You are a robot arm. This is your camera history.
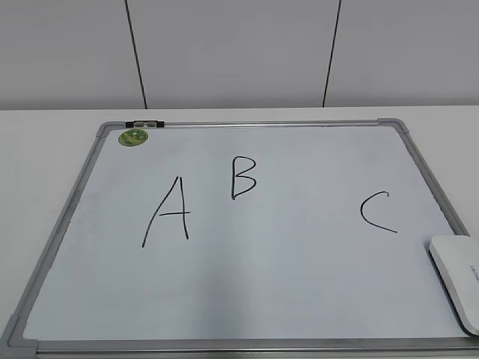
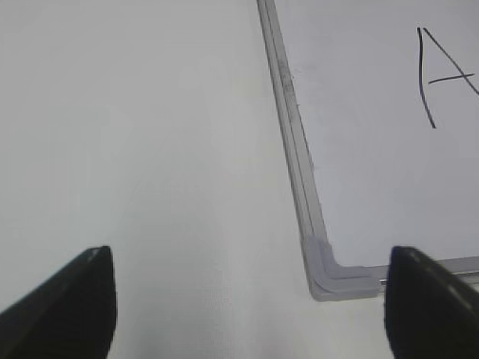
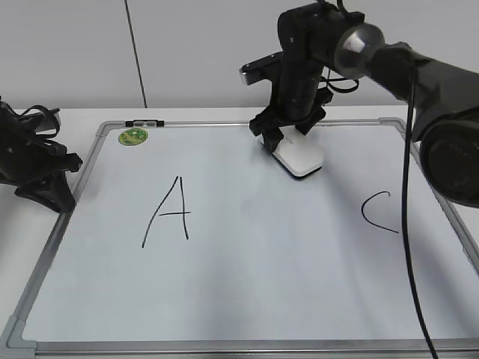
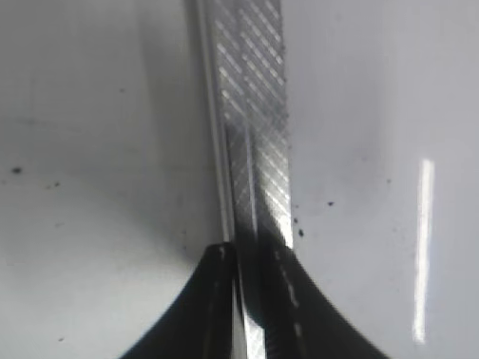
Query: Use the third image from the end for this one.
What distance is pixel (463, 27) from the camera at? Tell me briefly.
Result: Looks like 518 mm.
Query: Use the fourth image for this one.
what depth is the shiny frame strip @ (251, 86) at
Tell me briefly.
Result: About 99 mm.
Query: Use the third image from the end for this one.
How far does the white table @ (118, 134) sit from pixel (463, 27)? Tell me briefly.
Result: Straight line: 392 mm.
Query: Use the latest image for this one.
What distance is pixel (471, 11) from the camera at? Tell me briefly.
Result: About 112 mm from the camera.
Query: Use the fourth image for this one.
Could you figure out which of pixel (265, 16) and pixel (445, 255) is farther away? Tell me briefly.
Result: Pixel (445, 255), it's more distant.
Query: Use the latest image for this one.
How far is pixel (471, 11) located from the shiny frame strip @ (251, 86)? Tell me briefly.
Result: Looks like 58 mm.
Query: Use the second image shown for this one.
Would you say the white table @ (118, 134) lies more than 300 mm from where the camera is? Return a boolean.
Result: True
